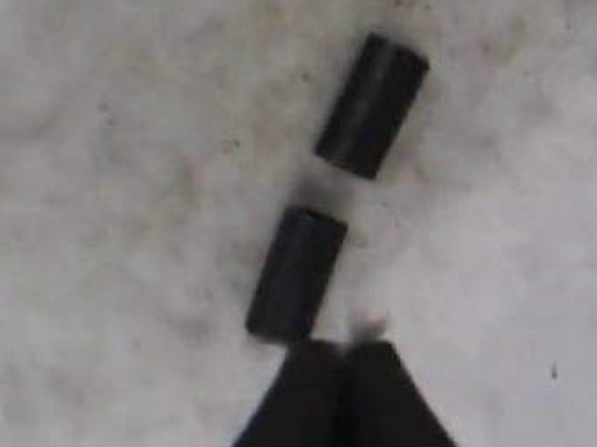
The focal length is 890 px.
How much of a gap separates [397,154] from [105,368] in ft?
0.306

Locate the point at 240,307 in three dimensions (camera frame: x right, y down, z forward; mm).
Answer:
(-15, 22, 236)

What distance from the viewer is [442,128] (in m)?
0.237

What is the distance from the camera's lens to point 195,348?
236 millimetres

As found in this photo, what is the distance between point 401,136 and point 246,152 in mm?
42

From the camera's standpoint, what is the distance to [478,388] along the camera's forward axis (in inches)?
9.95

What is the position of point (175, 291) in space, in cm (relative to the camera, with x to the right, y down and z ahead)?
(-3.1, 1.7, 23.2)

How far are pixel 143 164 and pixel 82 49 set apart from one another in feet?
0.105

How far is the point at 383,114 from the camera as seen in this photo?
218 millimetres

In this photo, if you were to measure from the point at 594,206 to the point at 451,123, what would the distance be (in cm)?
4.9

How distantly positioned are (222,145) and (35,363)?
0.234ft

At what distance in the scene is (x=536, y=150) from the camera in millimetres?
242

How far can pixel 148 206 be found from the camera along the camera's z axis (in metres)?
0.227

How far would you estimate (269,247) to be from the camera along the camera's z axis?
23.4 cm

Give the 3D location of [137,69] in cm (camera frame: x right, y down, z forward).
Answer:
(-4.0, -3.8, 21.9)

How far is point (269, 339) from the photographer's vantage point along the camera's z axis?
22.6 centimetres

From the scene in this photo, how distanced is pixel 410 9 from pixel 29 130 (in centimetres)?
10.1

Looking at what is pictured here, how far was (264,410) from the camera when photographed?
9.5 centimetres
